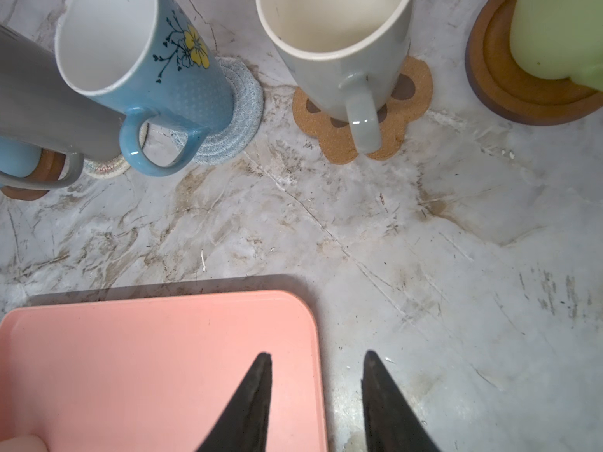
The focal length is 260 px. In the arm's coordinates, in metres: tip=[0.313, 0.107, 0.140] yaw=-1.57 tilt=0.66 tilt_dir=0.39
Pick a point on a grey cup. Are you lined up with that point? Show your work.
Grey cup: pixel (13, 98)
Going straight down, the gripper lands at: (358, 303)
Error right in the image: about -0.239 m
Error up in the image: about 0.147 m
Image right, in the arm's axes = (cos(yaw), sin(yaw)) = (cos(-1.57), sin(-1.57)) = (0.001, -1.000)
Image up, in the arm's axes = (-sin(yaw), cos(yaw)) = (1.000, 0.001)
Move = error right * image right + error up * image up = -0.239 * (0.001, -1.000) + 0.147 * (1.000, 0.001) = (0.147, 0.239) m
Target = tip + move = (0.313, 0.107) + (0.147, 0.239) = (0.460, 0.346) m
Distance to move = sqrt(0.147^2 + 0.239^2) = 0.281 m
Lined up (within 0.02 m)? 0.281 >= 0.02, so no
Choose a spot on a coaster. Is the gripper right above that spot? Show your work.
Coaster: pixel (409, 101)
Going straight down, the gripper lands at: (358, 303)
Error right in the image: about 0.047 m
Error up in the image: about 0.152 m
Image right, in the arm's axes = (cos(yaw), sin(yaw)) = (cos(-1.57), sin(-1.57)) = (0.001, -1.000)
Image up, in the arm's axes = (-sin(yaw), cos(yaw)) = (1.000, 0.001)
Move = error right * image right + error up * image up = 0.047 * (0.001, -1.000) + 0.152 * (1.000, 0.001) = (0.152, -0.047) m
Target = tip + move = (0.313, 0.107) + (0.152, -0.047) = (0.465, 0.060) m
Distance to move = sqrt(0.152^2 + (-0.047)^2) = 0.159 m
Lined up (within 0.02 m)? 0.159 >= 0.02, so no
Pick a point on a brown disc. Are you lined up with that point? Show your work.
Brown disc: pixel (46, 172)
Going straight down, the gripper lands at: (358, 303)
Error right in the image: about -0.360 m
Error up in the image: about 0.129 m
Image right, in the arm's axes = (cos(yaw), sin(yaw)) = (cos(-1.57), sin(-1.57)) = (0.001, -1.000)
Image up, in the arm's axes = (-sin(yaw), cos(yaw)) = (1.000, 0.001)
Move = error right * image right + error up * image up = -0.360 * (0.001, -1.000) + 0.129 * (1.000, 0.001) = (0.129, 0.360) m
Target = tip + move = (0.313, 0.107) + (0.129, 0.360) = (0.442, 0.467) m
Distance to move = sqrt(0.129^2 + 0.360^2) = 0.382 m
Lined up (within 0.02 m)? 0.382 >= 0.02, so no
